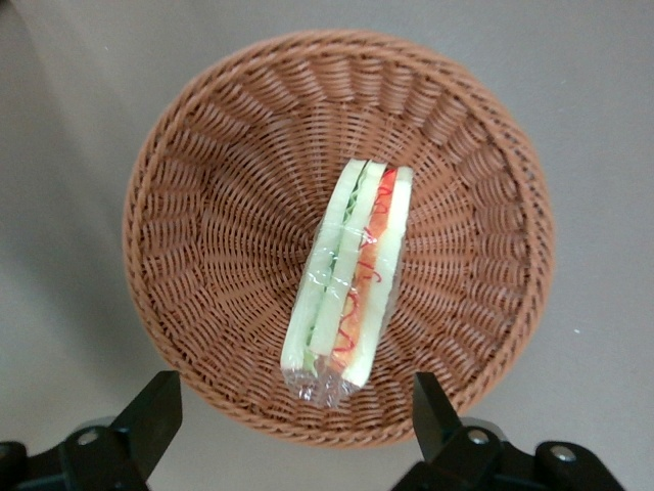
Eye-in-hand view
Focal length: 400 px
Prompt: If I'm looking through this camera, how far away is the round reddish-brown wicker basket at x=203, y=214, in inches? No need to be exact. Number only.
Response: 12

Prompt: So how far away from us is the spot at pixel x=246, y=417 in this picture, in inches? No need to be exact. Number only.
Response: 12

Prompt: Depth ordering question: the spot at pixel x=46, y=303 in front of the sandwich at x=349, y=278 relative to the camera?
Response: Nope

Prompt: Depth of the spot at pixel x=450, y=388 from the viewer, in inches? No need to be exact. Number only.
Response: 12

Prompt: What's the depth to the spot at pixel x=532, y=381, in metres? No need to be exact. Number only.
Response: 0.34

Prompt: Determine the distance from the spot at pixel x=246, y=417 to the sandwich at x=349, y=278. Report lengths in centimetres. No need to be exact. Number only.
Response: 16

